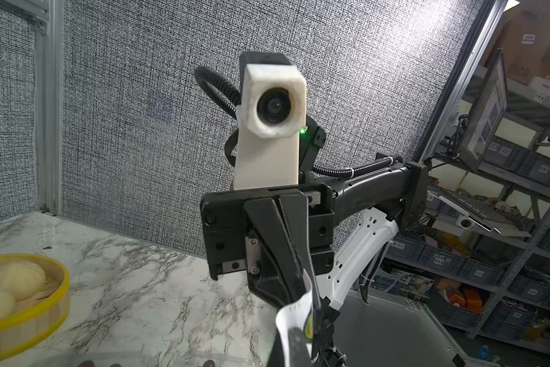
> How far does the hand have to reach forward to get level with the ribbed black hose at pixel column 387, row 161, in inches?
Around 12.2 in.
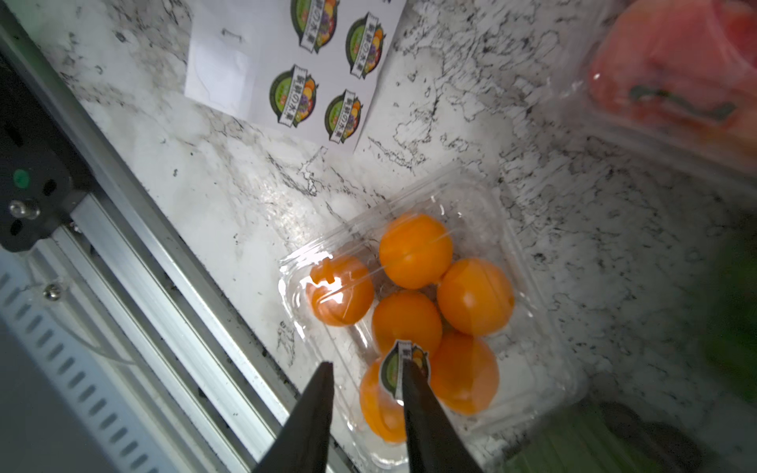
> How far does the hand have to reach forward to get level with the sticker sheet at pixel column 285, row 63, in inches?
Around 3.2 in.
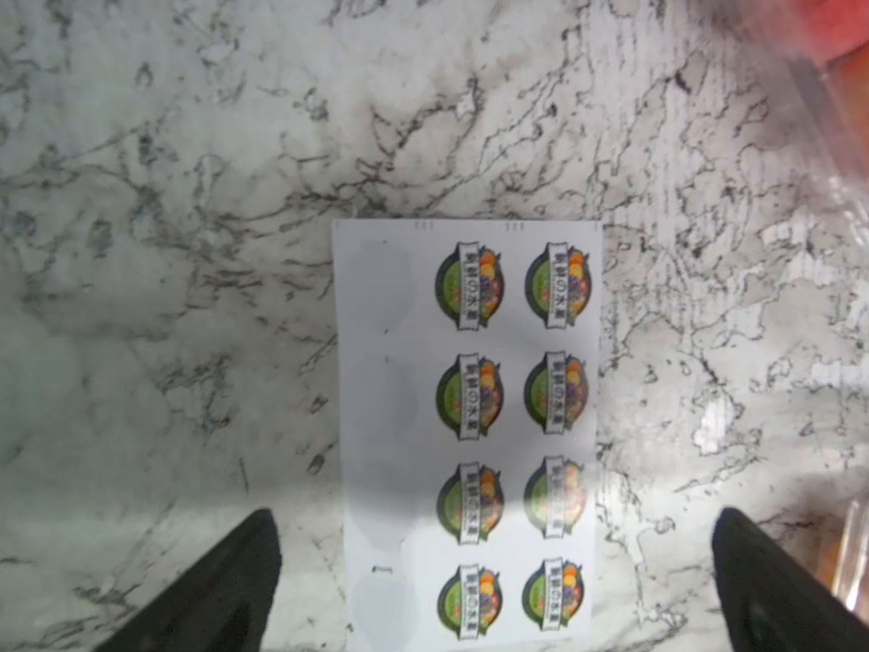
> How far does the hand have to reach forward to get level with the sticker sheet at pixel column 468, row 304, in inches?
Around 1.8 in.
